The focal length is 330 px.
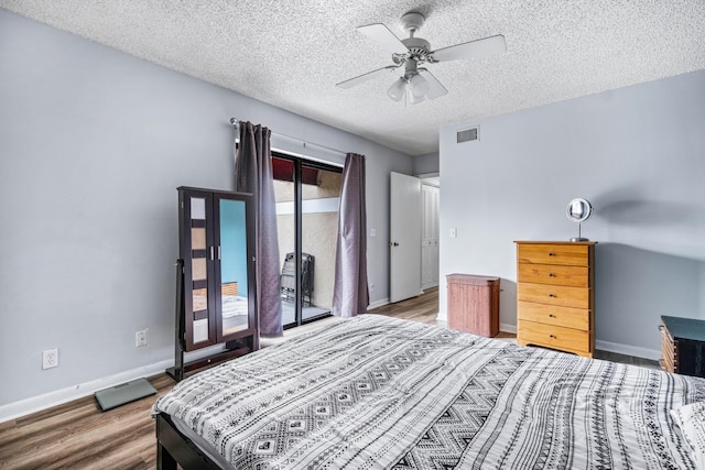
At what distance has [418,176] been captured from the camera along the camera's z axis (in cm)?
590

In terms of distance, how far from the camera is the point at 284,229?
463cm

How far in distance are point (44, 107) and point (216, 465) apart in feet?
8.21

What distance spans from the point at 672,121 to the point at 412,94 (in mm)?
2499

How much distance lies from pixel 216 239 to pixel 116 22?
1.60 meters

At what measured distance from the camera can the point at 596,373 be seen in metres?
1.40

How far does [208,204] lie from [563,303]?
3201 mm

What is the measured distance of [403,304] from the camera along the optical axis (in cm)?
515

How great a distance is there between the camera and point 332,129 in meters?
4.31

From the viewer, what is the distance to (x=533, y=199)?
363 cm

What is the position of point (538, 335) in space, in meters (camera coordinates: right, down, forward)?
(1.74, 0.94, 3.10)

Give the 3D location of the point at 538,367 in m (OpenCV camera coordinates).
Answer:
(0.84, 0.60, 1.49)

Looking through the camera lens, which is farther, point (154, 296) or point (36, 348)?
point (154, 296)

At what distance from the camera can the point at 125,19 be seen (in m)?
2.13

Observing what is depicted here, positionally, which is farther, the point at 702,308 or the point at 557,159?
the point at 557,159

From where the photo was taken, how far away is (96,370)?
2.38 metres

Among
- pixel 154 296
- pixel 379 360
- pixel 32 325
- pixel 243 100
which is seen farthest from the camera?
pixel 243 100

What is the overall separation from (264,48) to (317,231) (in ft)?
9.09

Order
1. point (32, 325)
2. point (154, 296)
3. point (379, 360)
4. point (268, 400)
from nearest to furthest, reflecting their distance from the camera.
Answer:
point (268, 400) → point (379, 360) → point (32, 325) → point (154, 296)

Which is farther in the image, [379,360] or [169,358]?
[169,358]

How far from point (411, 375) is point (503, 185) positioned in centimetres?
309

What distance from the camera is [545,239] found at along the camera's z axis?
139 inches

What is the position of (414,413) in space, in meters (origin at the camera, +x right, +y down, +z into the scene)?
(0.21, 0.60, 1.11)
